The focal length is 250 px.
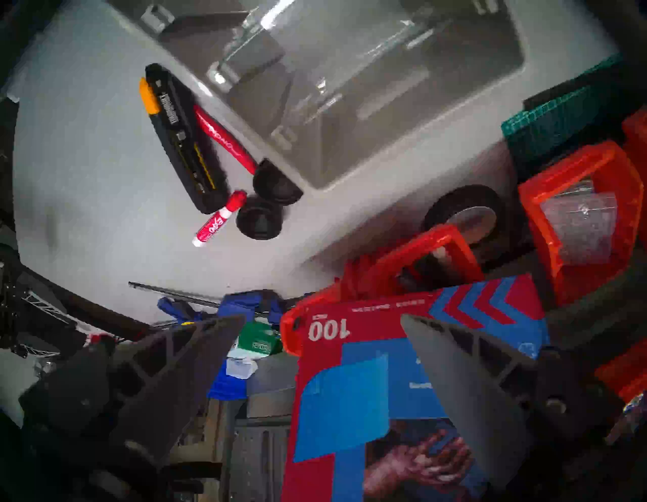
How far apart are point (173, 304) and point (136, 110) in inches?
15.57

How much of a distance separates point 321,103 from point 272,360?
51.9cm

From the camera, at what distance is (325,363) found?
18.4 centimetres

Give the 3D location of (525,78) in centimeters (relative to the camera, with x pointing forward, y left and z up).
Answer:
(19.4, -20.5, 17.6)

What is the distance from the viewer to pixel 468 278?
0.210 meters

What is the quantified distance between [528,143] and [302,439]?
1.240 feet

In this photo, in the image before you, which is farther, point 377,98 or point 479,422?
point 377,98

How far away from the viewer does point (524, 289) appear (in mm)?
151

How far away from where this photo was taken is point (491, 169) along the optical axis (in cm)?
28.3

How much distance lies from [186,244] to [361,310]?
309 millimetres

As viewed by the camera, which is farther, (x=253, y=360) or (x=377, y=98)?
(x=253, y=360)

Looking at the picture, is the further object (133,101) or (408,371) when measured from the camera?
(133,101)

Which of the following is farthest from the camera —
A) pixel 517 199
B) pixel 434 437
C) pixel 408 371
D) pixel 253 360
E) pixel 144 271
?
pixel 253 360

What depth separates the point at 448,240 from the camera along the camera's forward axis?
0.216 metres

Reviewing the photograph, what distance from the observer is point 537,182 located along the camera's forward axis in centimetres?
17.6

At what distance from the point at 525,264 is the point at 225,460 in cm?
74.9

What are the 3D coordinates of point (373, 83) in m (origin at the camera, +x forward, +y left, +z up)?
(0.212, -0.047, 0.156)

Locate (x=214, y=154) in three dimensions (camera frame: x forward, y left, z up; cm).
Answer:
(26.1, 12.1, 10.9)

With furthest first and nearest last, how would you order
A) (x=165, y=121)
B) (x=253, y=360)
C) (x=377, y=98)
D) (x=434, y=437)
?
(x=253, y=360) → (x=377, y=98) → (x=165, y=121) → (x=434, y=437)

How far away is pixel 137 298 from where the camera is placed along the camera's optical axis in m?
0.503

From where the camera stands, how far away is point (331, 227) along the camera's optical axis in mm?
355

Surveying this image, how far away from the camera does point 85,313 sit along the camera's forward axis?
609 mm

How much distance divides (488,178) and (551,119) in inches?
4.10
